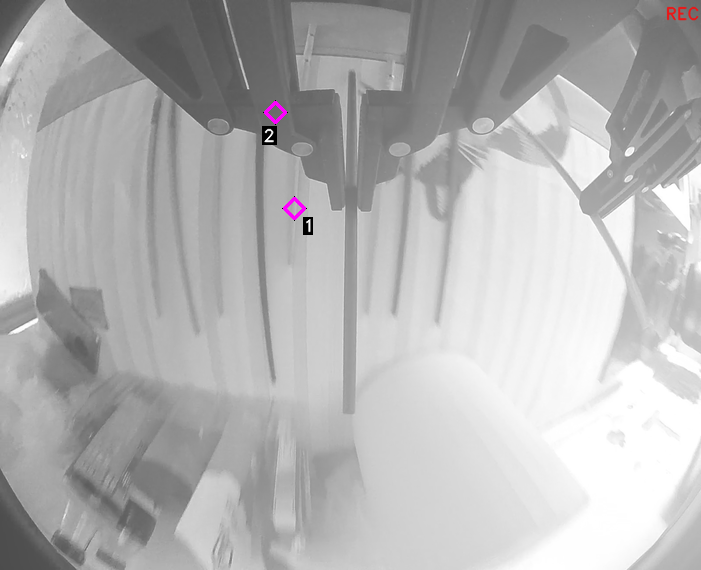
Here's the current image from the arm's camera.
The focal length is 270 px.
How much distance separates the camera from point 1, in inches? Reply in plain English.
In this image, the depth of point 1 is roughly 7.2 inches.

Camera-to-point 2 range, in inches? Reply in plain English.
The depth at point 2 is 2.4 inches.

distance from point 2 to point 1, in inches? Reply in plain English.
The actual distance between point 2 and point 1 is close to 4.8 inches.

